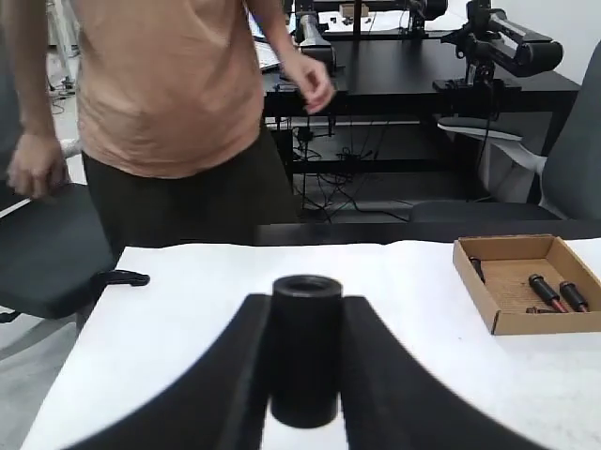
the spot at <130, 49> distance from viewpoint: 68 cm
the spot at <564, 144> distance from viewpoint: 130 cm
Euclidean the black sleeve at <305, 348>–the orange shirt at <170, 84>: 69 cm
